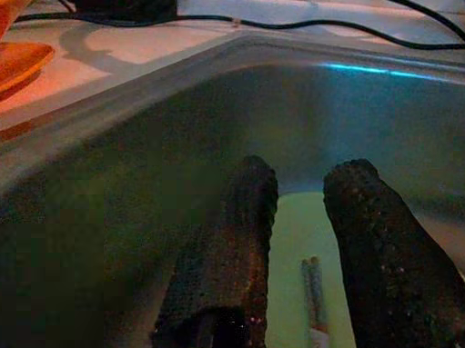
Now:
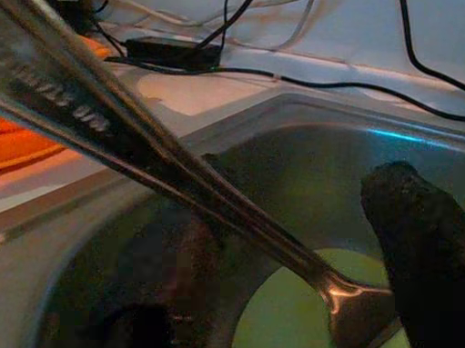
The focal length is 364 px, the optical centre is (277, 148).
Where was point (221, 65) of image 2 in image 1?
[178, 14]
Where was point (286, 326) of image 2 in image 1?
hidden
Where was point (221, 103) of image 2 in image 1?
[175, 50]
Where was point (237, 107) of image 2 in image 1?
[191, 53]
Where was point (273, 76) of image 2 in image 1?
[232, 21]
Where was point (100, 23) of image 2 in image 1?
out of view
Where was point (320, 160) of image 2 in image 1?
[283, 101]
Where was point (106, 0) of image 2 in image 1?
out of view
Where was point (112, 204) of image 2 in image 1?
[39, 151]
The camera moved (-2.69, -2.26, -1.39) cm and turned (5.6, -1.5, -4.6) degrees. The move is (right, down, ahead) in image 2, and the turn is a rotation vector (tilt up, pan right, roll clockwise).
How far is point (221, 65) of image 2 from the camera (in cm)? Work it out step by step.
Same point in image 1: (178, 14)
Lens distortion: small
Corrected for the turn = (178, 14) rotated by (-5.6, 1.5, 4.6) degrees = (200, 47)
Parallax in x = 200 - 221 = -21 px
Pixels from centre = 200 - 277 = -77 px
Depth = (focal length · move right - pixels from centre · move ahead) / parallax = (364 · (-2.69) - (-77) · (-1.39)) / (-21) = (-979.16 - 107.03) / (-21) = -1086.19 / (-21) = 51.7 cm
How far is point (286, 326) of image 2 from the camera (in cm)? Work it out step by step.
Same point in image 1: hidden, so can't triangulate
Estimated depth ≈ 31.8 cm
